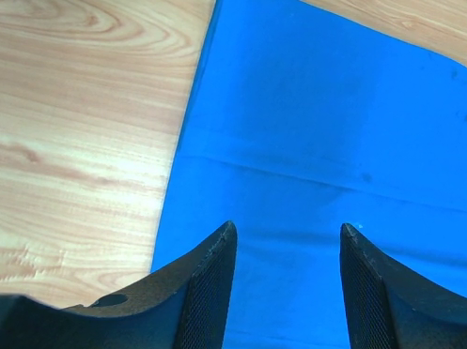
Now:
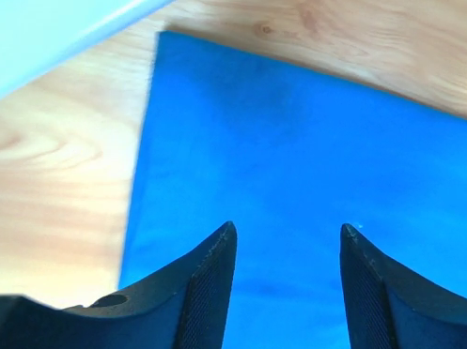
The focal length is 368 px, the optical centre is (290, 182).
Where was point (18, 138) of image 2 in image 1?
[140, 31]
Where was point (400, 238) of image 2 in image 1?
[376, 109]
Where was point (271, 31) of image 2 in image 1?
out of view
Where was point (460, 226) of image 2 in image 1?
[412, 99]
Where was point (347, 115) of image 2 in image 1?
[333, 20]
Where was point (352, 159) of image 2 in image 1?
[339, 47]
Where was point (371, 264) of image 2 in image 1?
on the gripper
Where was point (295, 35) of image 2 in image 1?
out of view
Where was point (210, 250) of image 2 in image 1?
on the gripper
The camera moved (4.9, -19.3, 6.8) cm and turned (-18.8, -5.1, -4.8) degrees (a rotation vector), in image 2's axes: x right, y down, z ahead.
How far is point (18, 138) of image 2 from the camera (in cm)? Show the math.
Same point in image 1: (140, 31)
Lens distortion: small
With the camera's turn undone = (140, 31) rotated by (18.8, 5.1, 4.8) degrees = (169, -144)
Shift in y = -144 - 138 = -282 px
Pixels from centre = -144 - 182 = -326 px
Depth = (focal length * move down - pixels from centre * move ahead) / shift = (368 * (-19.3) - (-326) * 6.8) / (-282) = (-7102.4 - (-2216.8)) / (-282) = -4885.6 / (-282) = 17.3 cm
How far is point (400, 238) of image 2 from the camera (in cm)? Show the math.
Same point in image 1: (376, 109)
Lens distortion: small
With the camera's turn undone = (376, 109) rotated by (18.8, 5.1, 4.8) degrees = (438, -24)
Shift in y = -24 - 238 = -262 px
Pixels from centre = -24 - 182 = -206 px
Depth = (focal length * move down - pixels from centre * move ahead) / shift = (368 * (-19.3) - (-206) * 6.8) / (-262) = (-7102.4 - (-1400.8)) / (-262) = -5701.6 / (-262) = 21.8 cm
